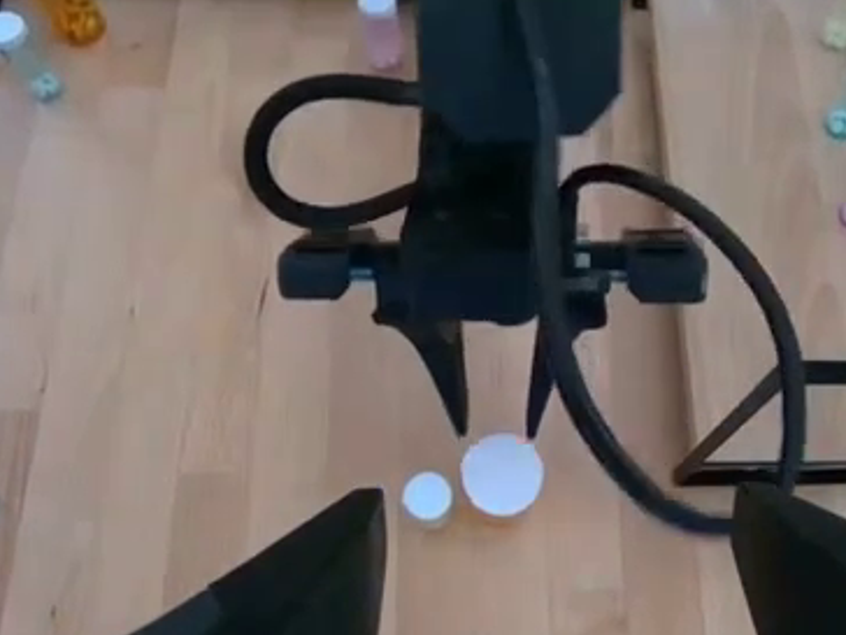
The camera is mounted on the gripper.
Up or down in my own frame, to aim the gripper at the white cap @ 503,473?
Down
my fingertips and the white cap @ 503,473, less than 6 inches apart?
No
